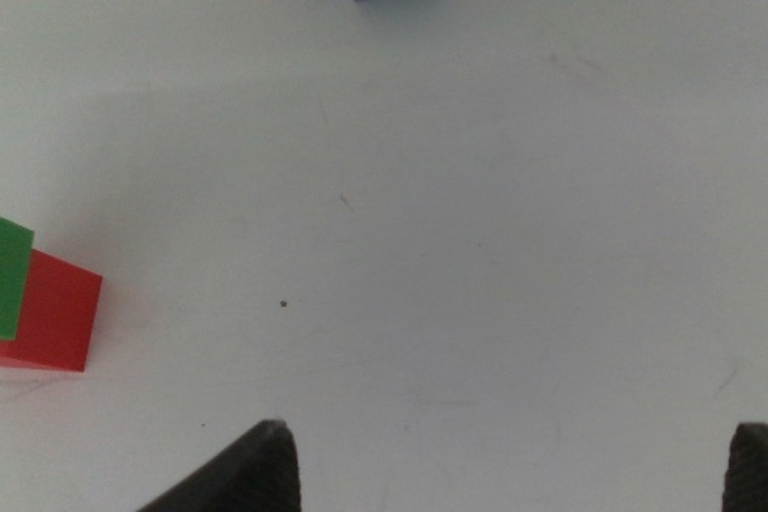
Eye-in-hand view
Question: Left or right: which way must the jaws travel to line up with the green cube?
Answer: left

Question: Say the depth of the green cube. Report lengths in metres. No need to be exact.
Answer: 0.29

